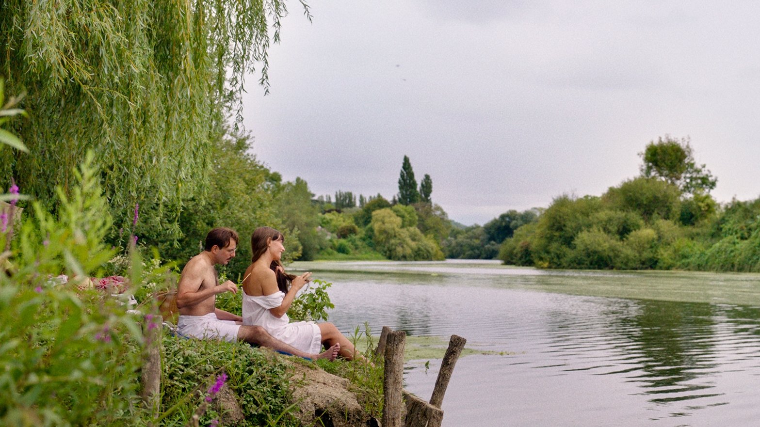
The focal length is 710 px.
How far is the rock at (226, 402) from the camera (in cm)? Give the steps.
Edges: (221, 387), (236, 423)
Actual span ≈ 24.5 cm
Span in the image = √((236 − 221)² + (423 − 387)²) = 39 px
Distance = focal length × actual span / span in the image = 710 × 24.5 / 39 = 446.0 cm
